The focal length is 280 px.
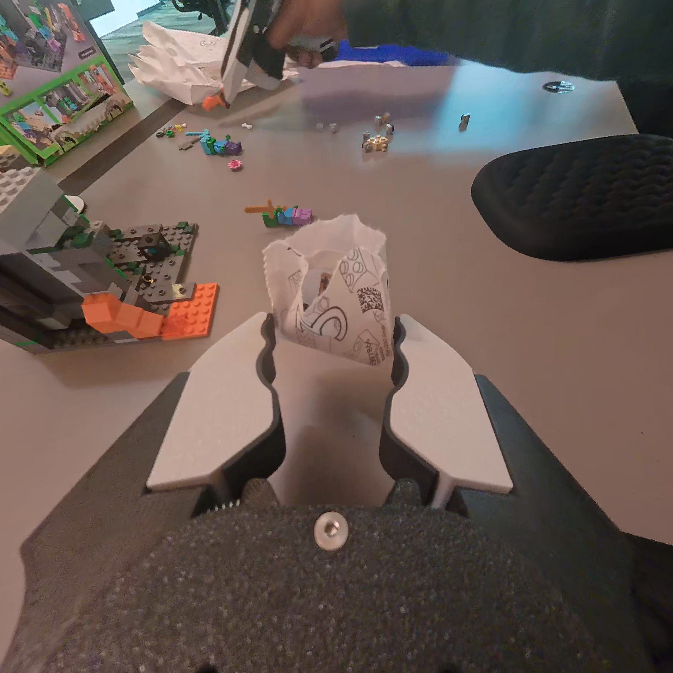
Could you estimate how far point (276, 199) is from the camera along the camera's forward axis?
0.921ft

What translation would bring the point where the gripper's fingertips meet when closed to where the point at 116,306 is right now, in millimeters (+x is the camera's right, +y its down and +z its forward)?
(-140, -10, 38)

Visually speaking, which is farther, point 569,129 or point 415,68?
point 415,68

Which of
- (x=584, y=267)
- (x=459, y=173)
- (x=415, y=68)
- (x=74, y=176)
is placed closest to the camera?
(x=584, y=267)

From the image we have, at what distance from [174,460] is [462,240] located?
9.47 inches

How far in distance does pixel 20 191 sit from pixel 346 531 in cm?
20.2

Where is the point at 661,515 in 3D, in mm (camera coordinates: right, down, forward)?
(145, 80, 126)

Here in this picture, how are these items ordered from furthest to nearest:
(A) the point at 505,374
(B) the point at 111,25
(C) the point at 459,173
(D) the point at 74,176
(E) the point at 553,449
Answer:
(B) the point at 111,25
(D) the point at 74,176
(C) the point at 459,173
(A) the point at 505,374
(E) the point at 553,449

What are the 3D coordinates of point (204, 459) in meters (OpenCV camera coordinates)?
(-0.030, 0.028, 0.064)

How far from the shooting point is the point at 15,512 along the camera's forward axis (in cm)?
15.0

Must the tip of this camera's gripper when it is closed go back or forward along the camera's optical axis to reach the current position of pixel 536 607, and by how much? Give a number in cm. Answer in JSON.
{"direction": "back", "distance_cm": 10.2}

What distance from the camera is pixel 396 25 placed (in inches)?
11.98

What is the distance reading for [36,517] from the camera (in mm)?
148

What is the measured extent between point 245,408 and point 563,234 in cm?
23.9

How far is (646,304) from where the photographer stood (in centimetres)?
18.3

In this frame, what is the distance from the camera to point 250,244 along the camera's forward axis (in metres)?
0.249

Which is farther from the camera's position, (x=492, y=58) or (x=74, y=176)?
(x=74, y=176)

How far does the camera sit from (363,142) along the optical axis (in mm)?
318

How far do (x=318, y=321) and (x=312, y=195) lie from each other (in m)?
0.221

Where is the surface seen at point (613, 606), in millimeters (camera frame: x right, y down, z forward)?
(44, 43, 44)

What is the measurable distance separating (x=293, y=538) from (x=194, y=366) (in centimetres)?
6.3

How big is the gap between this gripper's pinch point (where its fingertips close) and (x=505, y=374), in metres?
0.109

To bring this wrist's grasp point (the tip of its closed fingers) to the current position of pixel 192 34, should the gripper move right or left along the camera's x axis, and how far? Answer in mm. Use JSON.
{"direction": "left", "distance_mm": 242}

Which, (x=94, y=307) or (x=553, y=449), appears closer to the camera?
(x=553, y=449)

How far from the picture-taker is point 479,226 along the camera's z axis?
23.5 cm

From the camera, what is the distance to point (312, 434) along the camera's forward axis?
0.159 metres

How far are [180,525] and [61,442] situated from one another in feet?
0.592
